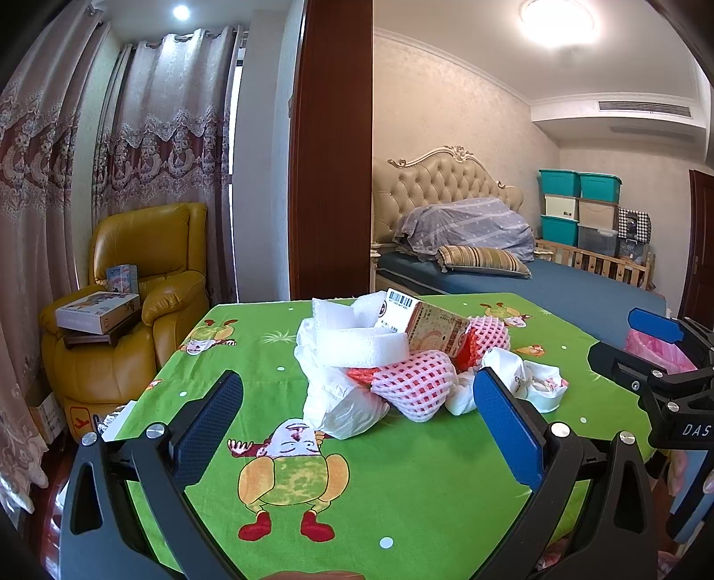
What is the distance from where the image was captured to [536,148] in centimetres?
286.7

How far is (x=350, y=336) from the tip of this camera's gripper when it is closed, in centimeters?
11.9

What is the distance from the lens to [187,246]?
136.0cm

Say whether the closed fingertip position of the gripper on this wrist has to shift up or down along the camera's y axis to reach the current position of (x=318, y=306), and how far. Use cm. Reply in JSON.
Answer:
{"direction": "up", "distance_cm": 2.3}

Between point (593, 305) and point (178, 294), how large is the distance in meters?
1.836

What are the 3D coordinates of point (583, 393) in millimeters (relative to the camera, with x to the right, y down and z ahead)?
(318, 139, 276)

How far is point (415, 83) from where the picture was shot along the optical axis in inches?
79.49

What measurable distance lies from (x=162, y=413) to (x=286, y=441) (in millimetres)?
166

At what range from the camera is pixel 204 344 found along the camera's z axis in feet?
1.384

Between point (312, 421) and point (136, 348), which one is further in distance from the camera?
point (136, 348)

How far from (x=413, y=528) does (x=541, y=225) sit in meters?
4.065

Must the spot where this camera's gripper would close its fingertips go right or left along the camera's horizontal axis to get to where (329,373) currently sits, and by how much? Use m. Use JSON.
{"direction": "left", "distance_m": 0.029}

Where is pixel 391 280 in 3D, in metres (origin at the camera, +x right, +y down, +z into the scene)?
(0.232, -0.109, 2.024)

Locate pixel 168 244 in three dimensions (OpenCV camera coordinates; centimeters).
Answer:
(-109.0, -29.1, 128.1)

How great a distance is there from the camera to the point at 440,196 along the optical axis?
2.267m

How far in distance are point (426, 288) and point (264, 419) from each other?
1478 millimetres

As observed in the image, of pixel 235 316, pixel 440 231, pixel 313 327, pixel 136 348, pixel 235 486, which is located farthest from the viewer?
pixel 440 231

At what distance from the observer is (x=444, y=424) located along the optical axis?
264mm

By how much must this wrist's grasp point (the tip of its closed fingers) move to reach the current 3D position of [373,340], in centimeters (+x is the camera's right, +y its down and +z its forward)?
(1.3, 0.5, 11.1)

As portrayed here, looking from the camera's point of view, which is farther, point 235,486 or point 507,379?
point 507,379

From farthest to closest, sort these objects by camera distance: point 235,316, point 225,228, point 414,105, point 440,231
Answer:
1. point 414,105
2. point 440,231
3. point 225,228
4. point 235,316

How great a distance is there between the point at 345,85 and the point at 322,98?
0.335ft

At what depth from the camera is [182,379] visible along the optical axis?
1.050ft

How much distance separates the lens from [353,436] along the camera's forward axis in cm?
24.8

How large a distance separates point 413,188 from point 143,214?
6.613ft

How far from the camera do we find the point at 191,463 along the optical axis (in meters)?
0.061
